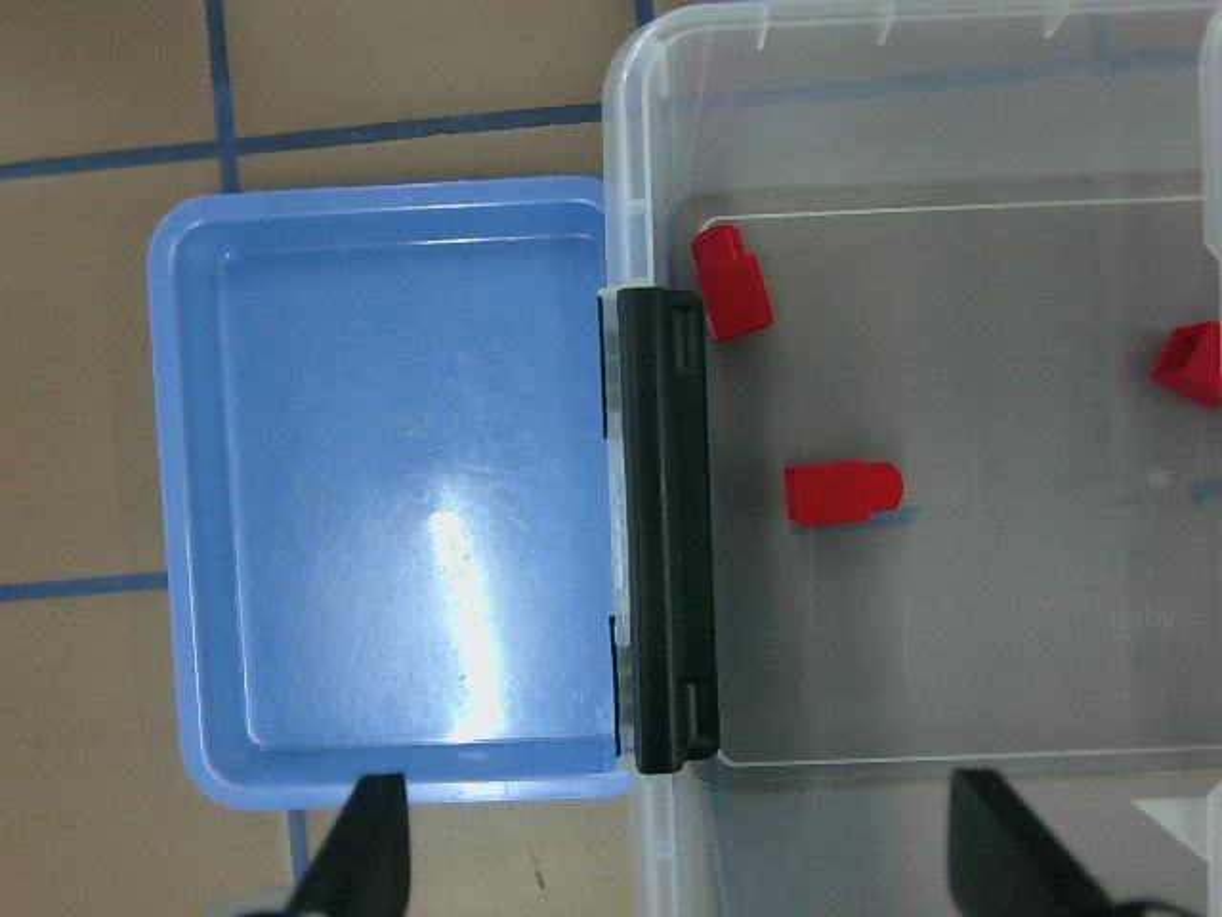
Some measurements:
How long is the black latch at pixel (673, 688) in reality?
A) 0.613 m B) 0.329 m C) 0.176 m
C

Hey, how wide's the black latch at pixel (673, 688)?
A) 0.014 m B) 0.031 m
B

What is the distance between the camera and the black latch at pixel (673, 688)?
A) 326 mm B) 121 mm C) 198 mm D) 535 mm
A

